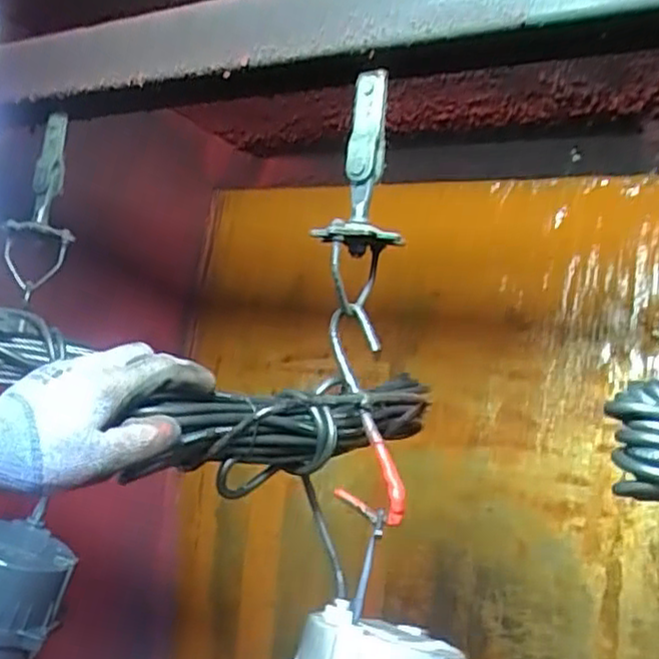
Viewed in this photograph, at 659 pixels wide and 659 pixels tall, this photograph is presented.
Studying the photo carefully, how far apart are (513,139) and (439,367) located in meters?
0.491

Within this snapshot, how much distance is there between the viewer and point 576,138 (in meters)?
1.337

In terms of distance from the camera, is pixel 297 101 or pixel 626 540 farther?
pixel 297 101

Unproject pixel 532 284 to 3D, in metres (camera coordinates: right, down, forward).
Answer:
(0.367, -0.081, 1.276)

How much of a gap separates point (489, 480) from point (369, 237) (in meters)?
0.812

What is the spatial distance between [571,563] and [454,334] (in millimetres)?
440

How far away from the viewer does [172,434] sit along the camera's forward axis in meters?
0.476

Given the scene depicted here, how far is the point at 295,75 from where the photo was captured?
0.601 m

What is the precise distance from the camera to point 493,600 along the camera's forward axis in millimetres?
1225

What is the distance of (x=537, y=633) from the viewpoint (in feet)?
3.892

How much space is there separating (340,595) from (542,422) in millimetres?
697

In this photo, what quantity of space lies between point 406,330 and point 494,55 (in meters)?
0.832

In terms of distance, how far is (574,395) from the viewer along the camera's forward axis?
1209 mm

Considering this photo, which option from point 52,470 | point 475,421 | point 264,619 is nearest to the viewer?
point 52,470

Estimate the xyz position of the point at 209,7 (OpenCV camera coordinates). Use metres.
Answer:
(-0.105, -0.283, 0.621)

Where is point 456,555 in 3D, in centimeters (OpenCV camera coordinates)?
(22.9, 40.8, 127.5)

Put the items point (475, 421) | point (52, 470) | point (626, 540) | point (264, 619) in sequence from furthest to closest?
point (264, 619) > point (475, 421) > point (626, 540) > point (52, 470)

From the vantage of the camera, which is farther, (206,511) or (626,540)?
(206,511)

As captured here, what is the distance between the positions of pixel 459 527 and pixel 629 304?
491 mm

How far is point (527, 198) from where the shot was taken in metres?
1.277

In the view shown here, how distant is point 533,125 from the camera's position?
1.344 metres

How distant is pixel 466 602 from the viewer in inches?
49.06

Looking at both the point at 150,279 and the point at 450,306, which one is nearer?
the point at 450,306
